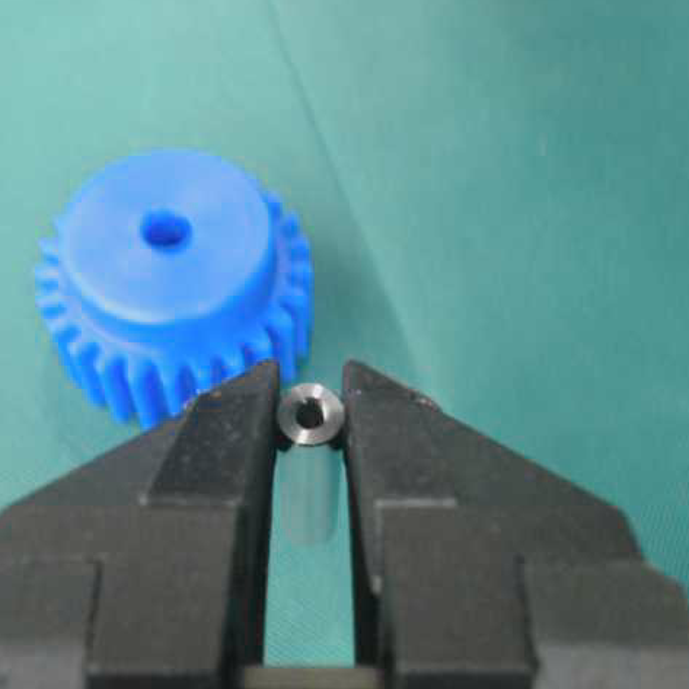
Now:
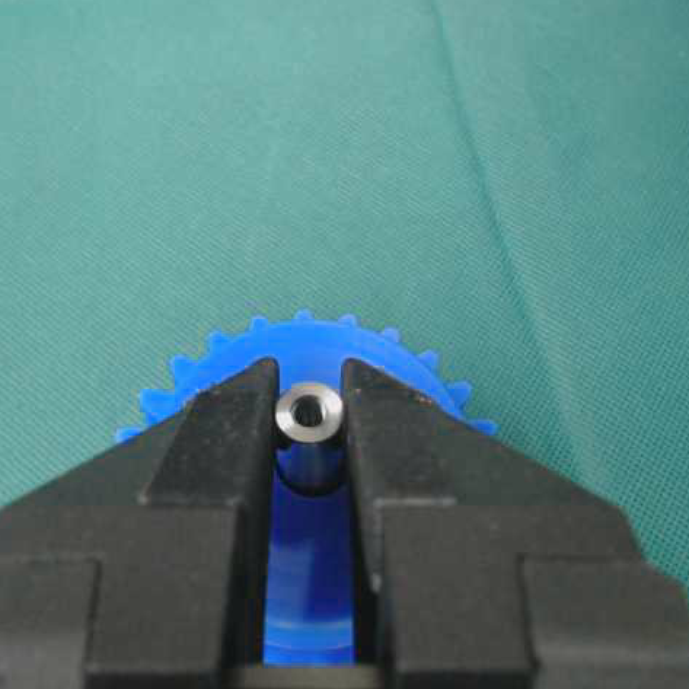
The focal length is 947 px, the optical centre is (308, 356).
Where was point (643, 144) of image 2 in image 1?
[418, 60]
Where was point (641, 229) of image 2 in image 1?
[418, 113]
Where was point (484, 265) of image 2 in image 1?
[305, 147]
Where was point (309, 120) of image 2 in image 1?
[175, 68]
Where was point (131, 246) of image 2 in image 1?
[51, 160]
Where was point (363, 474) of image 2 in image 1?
on the gripper
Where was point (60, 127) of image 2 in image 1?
out of view
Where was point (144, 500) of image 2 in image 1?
on the gripper
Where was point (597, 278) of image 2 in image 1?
[387, 147]
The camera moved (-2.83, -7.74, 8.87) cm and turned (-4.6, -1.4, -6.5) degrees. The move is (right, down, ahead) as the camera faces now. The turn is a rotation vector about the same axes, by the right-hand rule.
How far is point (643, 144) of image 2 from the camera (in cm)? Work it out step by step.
In image 1: (418, 60)
Lens distortion: small
Without the rotation = (418, 60) rotated by (4.6, 1.4, 6.5) degrees = (483, -11)
Disparity in x = 483 - 643 = -160 px
Pixels from centre = 483 - 308 = 175 px
Depth = (focal length · move right - pixels from centre · move ahead) / disparity = (947 · (-2.83) - 175 · 8.87) / (-160) = (-2680.01 - 1552.25) / (-160) = -4232.26 / (-160) = 26.5 cm
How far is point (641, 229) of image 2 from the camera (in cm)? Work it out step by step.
In image 1: (418, 113)
Lens distortion: small
Without the rotation = (418, 113) rotated by (4.6, 1.4, 6.5) degrees = (476, 45)
Disparity in y = 45 - 229 = -184 px
Pixels from centre = 45 - 356 = -311 px
Depth = (focal length · move down - pixels from centre · move ahead) / disparity = (947 · (-7.74) - (-311) · 8.87) / (-184) = (-7329.78 - (-2758.57)) / (-184) = -4571.21 / (-184) = 24.8 cm
